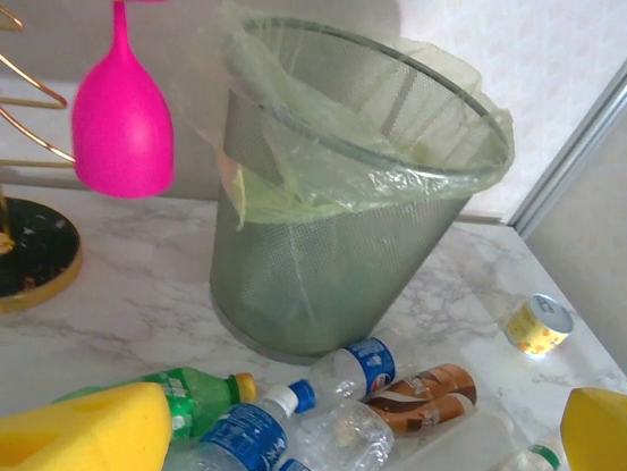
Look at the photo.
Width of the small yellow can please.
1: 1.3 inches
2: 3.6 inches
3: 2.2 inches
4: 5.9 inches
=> 2
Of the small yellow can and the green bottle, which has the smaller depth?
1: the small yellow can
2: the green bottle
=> 2
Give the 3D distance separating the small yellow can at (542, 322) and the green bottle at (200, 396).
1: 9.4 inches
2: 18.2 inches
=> 2
